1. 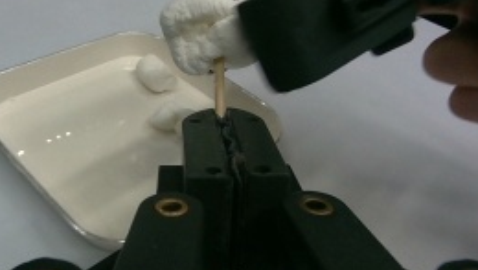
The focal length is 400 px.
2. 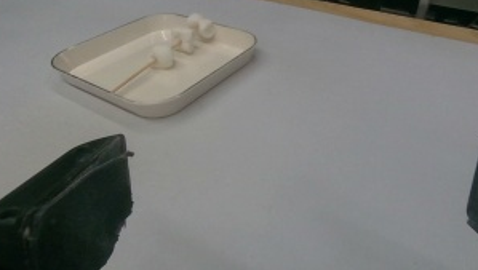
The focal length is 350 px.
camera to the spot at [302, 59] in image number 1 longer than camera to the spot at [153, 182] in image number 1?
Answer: No
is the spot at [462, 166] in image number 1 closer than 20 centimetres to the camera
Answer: No
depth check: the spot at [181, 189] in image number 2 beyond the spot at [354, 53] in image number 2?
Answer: No
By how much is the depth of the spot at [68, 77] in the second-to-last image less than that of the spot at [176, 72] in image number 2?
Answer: 5.9 centimetres
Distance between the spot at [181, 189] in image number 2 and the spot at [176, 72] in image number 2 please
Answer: 14.6 centimetres
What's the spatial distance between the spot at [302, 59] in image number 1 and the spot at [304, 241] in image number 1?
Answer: 4.4 centimetres
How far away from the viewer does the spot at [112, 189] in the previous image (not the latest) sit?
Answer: 21.0 centimetres
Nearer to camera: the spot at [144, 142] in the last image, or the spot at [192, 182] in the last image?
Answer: The spot at [192, 182] in the last image
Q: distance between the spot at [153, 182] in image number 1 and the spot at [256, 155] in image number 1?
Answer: 14.8 centimetres
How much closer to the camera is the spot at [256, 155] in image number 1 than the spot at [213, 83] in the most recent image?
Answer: 21.5 centimetres
